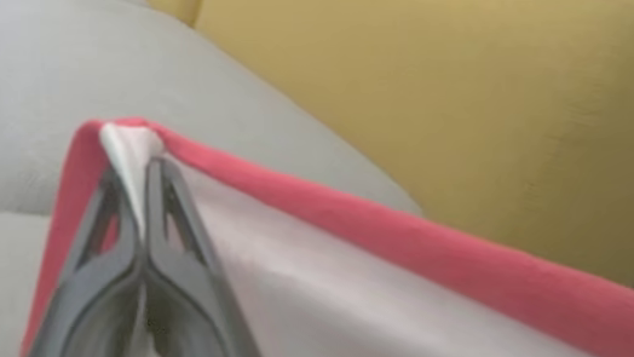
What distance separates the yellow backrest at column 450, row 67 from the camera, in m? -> Its depth is about 0.903 metres.
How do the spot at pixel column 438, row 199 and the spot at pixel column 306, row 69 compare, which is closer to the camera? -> It's the spot at pixel column 438, row 199.
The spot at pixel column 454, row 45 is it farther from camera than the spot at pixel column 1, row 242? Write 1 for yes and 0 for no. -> 1
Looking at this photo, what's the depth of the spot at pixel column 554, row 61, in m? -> 0.795 metres from the camera.
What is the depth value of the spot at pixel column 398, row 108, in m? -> Close to 0.975 metres.
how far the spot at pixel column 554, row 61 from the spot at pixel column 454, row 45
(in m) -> approx 0.148 metres
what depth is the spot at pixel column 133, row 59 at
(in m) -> That's 0.879 metres.
